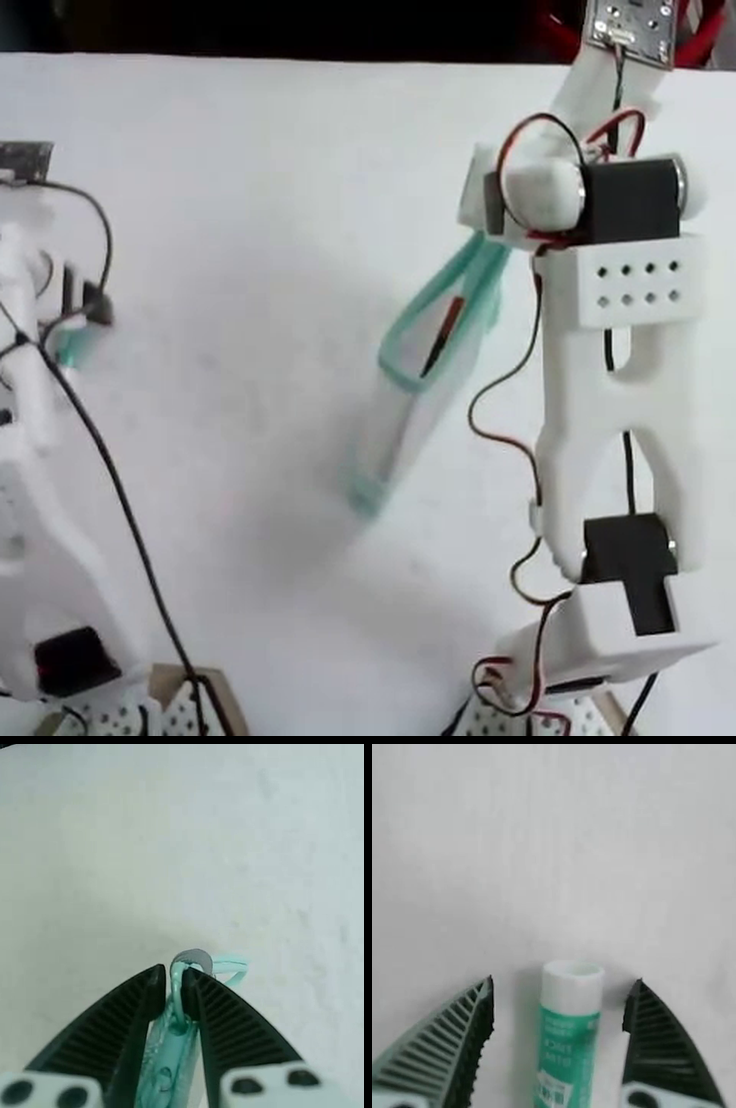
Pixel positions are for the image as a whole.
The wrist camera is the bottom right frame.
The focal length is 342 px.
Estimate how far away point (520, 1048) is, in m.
0.142
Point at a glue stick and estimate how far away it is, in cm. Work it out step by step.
Position in the image: (568, 1047)
Edge pixels: (539, 1033), (596, 1036)
Size in the image = sqrt((596 - 539)^2 + (1036 - 1033)^2) = 57 px
True size ≈ 2.0 cm
Distance = focal length * true size / size in the image = 342 * 2.0 / 57 = 12.0 cm
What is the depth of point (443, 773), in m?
0.124
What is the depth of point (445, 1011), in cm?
10.8
